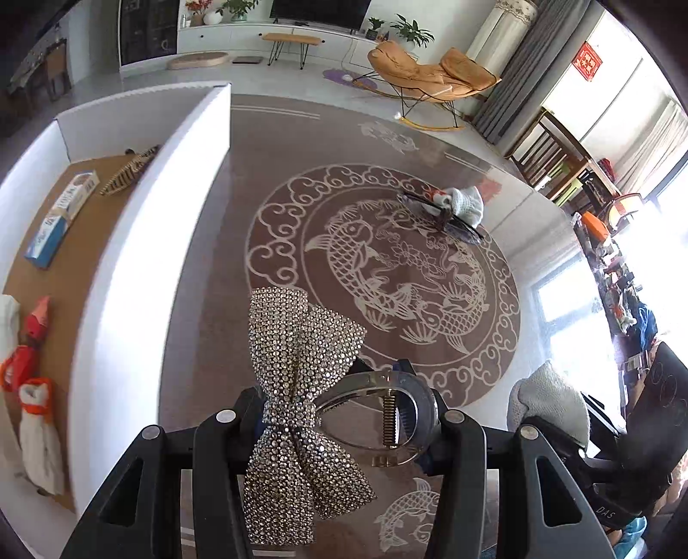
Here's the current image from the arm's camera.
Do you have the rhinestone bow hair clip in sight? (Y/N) Y
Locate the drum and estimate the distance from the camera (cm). The camera can't see the drum from here.
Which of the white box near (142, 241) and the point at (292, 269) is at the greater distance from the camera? Probably the point at (292, 269).
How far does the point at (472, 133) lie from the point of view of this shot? Approximately 187.4 centimetres.
